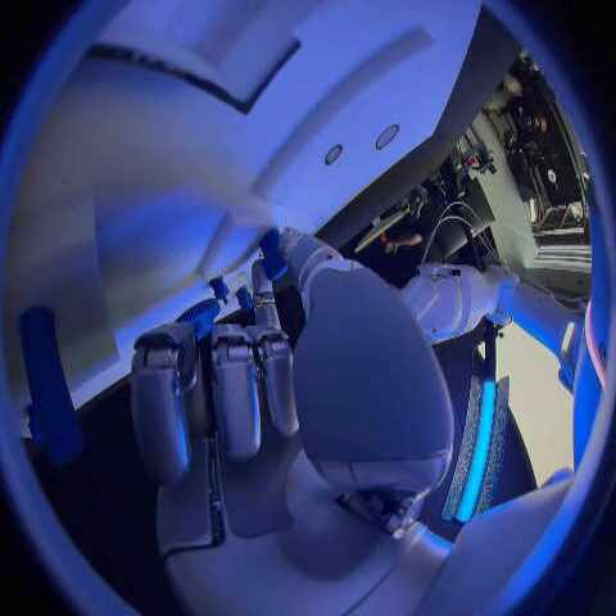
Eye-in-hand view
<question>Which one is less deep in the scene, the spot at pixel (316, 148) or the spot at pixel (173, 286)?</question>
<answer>The spot at pixel (316, 148)</answer>
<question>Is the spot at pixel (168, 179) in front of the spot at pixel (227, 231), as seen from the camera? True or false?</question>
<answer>True</answer>
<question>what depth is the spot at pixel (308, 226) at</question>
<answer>About 6.9 inches</answer>
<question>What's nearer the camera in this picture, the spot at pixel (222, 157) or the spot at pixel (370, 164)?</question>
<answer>The spot at pixel (222, 157)</answer>
